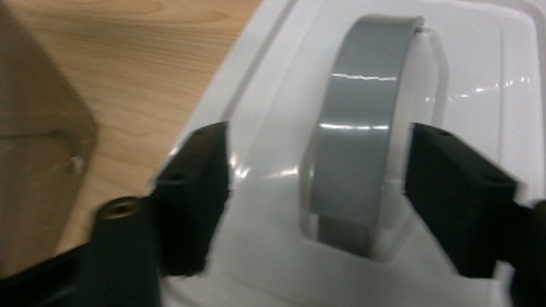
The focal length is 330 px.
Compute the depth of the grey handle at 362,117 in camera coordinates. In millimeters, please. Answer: about 120 mm
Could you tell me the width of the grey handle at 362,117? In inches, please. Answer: about 1.1 in
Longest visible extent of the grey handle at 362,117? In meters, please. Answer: about 0.096 m
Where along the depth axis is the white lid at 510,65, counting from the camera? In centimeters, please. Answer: about 17.1 cm
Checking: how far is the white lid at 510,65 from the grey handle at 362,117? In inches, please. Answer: about 4.2 in
